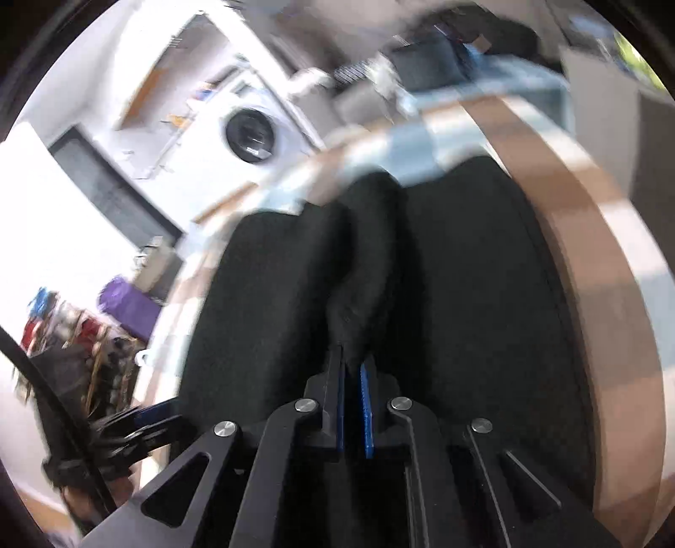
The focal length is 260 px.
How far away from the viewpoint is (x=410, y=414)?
0.075 meters

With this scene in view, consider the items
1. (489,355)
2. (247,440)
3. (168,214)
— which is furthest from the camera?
(168,214)

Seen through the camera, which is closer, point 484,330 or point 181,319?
point 484,330

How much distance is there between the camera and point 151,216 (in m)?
2.236

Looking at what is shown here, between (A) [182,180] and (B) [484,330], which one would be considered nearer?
(B) [484,330]

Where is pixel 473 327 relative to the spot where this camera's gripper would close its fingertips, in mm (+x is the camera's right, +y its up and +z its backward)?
(76, 14, -13)

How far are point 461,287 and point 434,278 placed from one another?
2.1cm

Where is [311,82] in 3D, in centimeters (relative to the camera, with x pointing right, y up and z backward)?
(-20.3, 119.7, -111.1)

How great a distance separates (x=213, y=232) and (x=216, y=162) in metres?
1.953

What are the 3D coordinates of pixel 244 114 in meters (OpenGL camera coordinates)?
(-0.752, 1.289, -1.453)

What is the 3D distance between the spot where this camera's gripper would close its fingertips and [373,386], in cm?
3.7

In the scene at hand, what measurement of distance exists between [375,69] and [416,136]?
1194mm

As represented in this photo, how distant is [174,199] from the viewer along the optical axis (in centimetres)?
236.7

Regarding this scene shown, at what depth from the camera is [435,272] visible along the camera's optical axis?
0.567 ft

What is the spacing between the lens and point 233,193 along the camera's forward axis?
88.04 inches

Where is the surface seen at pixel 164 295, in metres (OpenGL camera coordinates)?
(-1.190, -0.028, -1.376)

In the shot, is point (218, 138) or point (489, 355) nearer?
point (489, 355)

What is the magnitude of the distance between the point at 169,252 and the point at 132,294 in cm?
37.8

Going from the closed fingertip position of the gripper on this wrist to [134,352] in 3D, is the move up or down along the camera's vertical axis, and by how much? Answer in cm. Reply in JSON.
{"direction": "down", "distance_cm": 34.2}

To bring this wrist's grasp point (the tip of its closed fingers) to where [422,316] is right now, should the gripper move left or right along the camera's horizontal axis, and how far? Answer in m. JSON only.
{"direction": "right", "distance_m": 0.048}

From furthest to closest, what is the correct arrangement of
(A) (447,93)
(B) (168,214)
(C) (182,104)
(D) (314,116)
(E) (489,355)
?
(B) (168,214), (C) (182,104), (D) (314,116), (A) (447,93), (E) (489,355)

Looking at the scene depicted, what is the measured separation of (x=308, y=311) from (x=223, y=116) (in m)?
2.135

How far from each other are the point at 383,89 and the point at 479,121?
1.135 meters

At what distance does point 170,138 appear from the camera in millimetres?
2104

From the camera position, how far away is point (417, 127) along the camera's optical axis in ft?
1.143

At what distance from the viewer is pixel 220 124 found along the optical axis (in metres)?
1.574

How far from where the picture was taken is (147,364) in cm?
38.2
